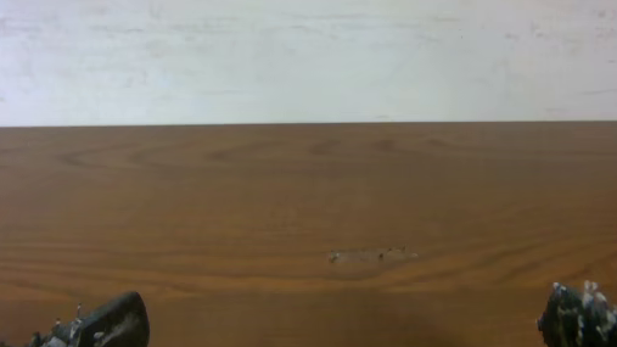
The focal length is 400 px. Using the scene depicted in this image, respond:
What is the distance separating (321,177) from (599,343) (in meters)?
0.408

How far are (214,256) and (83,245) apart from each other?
0.128 m

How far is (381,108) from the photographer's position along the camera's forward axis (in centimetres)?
60.0

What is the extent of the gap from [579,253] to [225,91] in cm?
48.7

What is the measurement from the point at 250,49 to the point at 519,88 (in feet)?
1.319

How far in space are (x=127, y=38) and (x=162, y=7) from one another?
0.067 m

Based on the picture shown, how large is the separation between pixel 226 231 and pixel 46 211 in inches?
7.92

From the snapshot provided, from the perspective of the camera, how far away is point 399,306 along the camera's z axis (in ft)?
0.990

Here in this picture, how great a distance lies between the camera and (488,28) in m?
0.540

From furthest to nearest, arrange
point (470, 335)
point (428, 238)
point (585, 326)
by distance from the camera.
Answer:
point (428, 238) > point (470, 335) > point (585, 326)

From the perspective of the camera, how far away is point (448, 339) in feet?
0.896

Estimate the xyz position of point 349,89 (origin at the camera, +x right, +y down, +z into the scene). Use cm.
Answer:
(6.2, -12.4, 58.7)

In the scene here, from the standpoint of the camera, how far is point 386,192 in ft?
1.447

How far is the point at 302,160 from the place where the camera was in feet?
1.682

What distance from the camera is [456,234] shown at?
37.4cm

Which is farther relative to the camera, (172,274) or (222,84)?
(222,84)

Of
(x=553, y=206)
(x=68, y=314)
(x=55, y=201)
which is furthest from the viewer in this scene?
(x=55, y=201)

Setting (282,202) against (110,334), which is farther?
(282,202)

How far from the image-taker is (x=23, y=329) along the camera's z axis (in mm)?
300

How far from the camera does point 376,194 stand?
43.9 cm

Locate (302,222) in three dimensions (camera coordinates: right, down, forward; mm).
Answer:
(-5, 49, 399)

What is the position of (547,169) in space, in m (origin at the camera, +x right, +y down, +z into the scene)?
(0.299, -0.005, 0.473)
